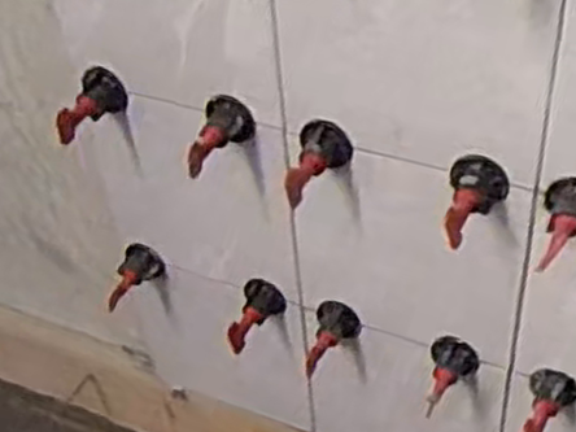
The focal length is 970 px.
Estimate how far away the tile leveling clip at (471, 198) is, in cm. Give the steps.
Edges: (457, 158), (457, 249)
Real size ≈ 4.8 cm
Size in pixels = 249 - 158 = 91 px
Depth = focal length × real size / size in pixels = 970 × 4.8 / 91 = 51.2 cm
